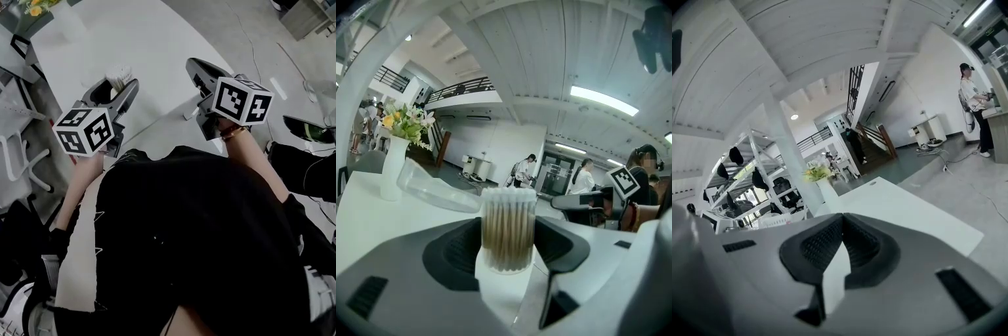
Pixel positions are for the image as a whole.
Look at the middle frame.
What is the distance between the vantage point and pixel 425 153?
2.726 metres

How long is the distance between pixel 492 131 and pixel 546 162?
10.905 feet

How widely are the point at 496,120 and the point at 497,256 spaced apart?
13.820 ft

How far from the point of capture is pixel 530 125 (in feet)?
10.731

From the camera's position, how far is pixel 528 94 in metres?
2.011

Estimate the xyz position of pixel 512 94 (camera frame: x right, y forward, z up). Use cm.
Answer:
(22.2, 218.7, 187.4)

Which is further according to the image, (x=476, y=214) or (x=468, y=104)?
(x=468, y=104)

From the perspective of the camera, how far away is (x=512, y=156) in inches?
132.36

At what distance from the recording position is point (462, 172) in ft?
9.889

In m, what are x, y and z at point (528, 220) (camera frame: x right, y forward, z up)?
(0.021, 0.078, -0.046)

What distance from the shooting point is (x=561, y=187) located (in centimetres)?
478.6

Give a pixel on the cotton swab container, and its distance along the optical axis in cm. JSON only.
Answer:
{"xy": [507, 229], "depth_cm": 7.4}

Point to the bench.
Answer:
(368, 223)

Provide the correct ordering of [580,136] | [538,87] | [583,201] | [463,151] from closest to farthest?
1. [583,201]
2. [538,87]
3. [580,136]
4. [463,151]

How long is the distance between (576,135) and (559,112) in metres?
1.251

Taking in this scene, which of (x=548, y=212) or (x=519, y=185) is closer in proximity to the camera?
(x=519, y=185)

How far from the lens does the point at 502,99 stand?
86.56 inches

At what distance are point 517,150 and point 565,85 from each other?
2.308 m

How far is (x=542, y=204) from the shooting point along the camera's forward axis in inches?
146.98
